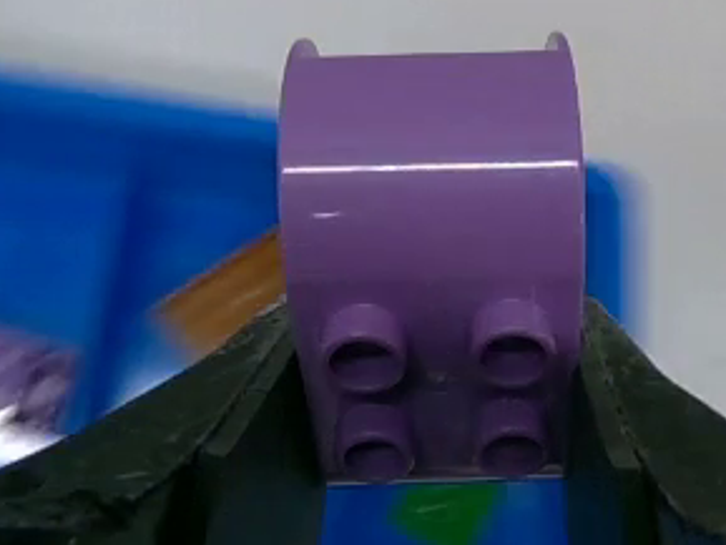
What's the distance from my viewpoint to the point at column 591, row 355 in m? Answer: 0.112 m.
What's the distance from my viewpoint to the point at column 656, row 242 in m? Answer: 0.410 m.
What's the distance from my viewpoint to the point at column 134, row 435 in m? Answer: 0.092 m.
